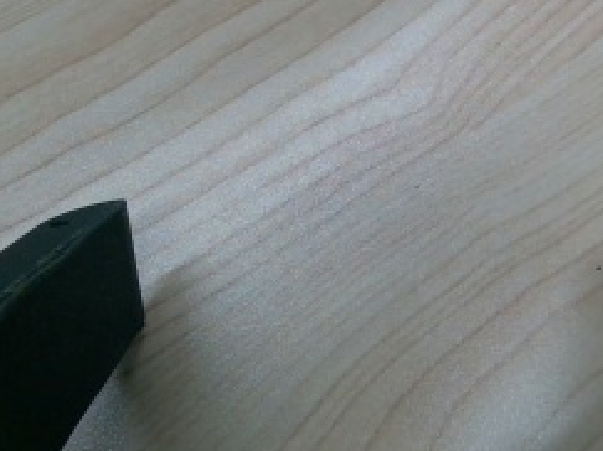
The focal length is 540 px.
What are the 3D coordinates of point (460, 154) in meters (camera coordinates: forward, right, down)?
(0.100, 0.030, -0.013)

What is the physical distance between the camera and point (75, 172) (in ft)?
0.345

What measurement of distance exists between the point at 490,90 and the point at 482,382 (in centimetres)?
5.8

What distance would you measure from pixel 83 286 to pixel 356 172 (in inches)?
2.01

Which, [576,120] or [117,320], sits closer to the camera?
[117,320]

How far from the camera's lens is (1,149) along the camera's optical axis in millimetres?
109

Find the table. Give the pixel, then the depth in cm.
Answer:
(351, 107), 10.6 cm

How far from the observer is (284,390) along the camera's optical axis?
0.283 feet

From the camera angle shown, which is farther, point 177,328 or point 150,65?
point 150,65

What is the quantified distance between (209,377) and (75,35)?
79 millimetres

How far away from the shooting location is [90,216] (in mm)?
76

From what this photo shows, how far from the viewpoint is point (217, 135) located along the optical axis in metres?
0.106

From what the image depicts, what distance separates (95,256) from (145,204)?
0.098 ft

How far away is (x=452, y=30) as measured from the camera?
0.368 ft

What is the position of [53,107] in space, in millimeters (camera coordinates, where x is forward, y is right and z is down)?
(112, -49, -24)

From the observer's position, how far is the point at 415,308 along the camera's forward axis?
0.089 meters

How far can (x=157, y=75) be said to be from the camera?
0.113m
